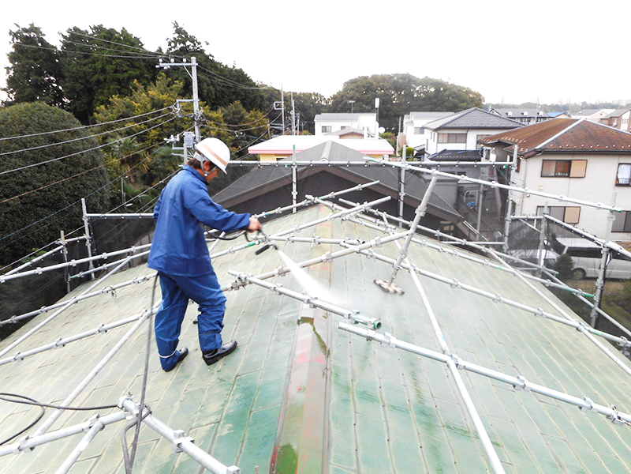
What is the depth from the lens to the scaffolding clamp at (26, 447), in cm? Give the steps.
Edges: (15, 446), (36, 446)
Real size parallel to the image plane: about 10.3 cm
Size in pixels = 36 - 15 = 21 px
Focal length: about 420 px
Depth = focal length * real size / size in pixels = 420 * 10.3 / 21 = 206.0 cm
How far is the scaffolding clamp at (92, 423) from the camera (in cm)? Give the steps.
Edges: (83, 430), (99, 414)
Real size parallel to the image plane: about 11.9 cm
Size in pixels = sqrt((99 - 83)^2 + (430 - 414)^2) = 23 px
Depth = focal length * real size / size in pixels = 420 * 11.9 / 23 = 217.3 cm
